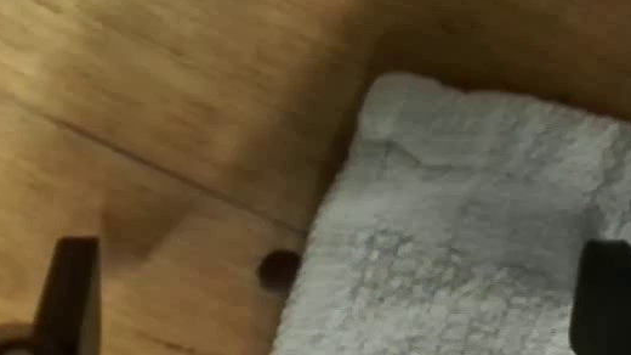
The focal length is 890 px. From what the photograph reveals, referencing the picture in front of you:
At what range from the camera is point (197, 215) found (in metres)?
0.173

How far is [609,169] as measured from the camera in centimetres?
17.2

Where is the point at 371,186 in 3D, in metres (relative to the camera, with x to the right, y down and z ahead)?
(0.010, 0.002, 0.171)

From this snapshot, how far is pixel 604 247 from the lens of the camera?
162 millimetres

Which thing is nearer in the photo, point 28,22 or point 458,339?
point 28,22

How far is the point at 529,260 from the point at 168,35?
0.081m

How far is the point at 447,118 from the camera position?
16.6 centimetres

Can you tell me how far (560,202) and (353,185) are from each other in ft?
0.124

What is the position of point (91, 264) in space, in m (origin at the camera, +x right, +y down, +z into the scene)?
(-0.036, 0.014, 0.141)

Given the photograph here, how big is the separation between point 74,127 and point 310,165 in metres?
0.045

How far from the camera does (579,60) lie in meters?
0.165

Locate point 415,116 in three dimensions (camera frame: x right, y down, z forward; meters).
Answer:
(0.018, -0.011, 0.165)

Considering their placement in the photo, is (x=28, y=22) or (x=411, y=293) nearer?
(x=28, y=22)

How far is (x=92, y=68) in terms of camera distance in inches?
6.35

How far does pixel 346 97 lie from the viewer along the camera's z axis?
0.166 m

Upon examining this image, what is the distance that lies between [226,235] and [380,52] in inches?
1.82

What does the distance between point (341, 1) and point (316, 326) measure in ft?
0.214

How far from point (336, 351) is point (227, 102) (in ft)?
0.188

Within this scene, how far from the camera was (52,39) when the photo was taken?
159 millimetres

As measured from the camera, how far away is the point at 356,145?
0.550 ft
